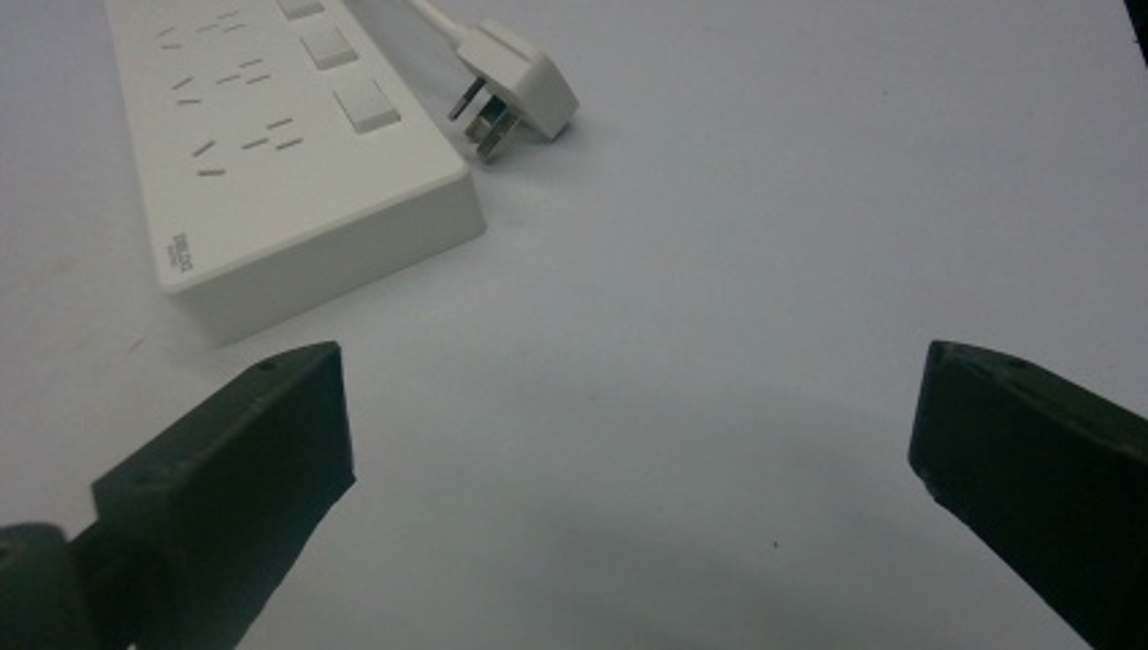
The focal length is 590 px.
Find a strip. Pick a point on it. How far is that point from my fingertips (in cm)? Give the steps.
Where the fingertips would meet: at (619, 358), depth ≈ 11.2 cm
Strip: at (274, 150), depth ≈ 17.7 cm
Ahead = object depth - fingertip depth = 17.7 - 11.2 = 6.5 cm
Right of the fingertips ≈ -9.9 cm
Down from the fingertips ≈ -5.9 cm
Distance = √(ahead² + right² + down²) = √(6.5² + (-9.9)² + (-5.9)²) = 13.2 cm
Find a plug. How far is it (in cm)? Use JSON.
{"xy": [518, 90], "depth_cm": 18.6}
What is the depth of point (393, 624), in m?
0.119
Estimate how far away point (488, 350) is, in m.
0.159
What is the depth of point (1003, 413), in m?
0.074
